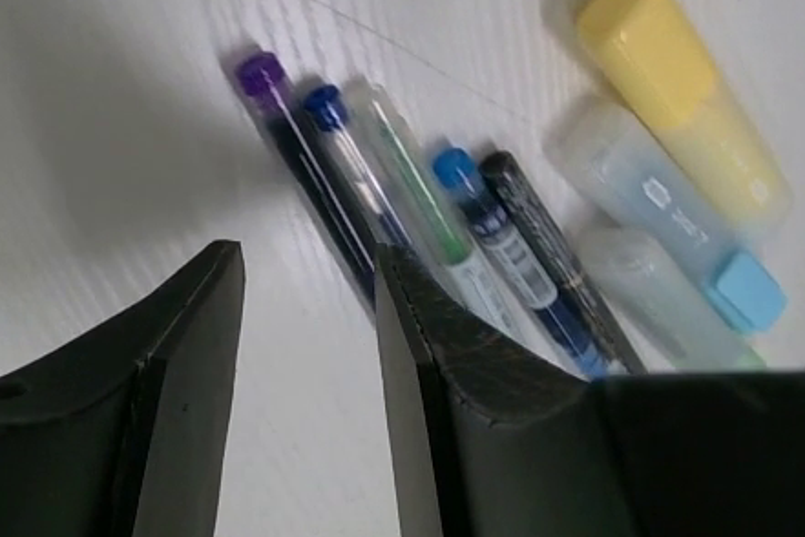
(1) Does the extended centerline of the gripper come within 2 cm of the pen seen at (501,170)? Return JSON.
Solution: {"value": false}
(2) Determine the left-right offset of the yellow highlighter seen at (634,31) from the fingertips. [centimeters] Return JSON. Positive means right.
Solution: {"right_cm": 7.7}
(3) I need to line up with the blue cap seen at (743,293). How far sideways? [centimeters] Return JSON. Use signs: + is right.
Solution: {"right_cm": 13.7}
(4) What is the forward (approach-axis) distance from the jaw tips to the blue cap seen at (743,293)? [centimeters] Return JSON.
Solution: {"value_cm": 3.2}
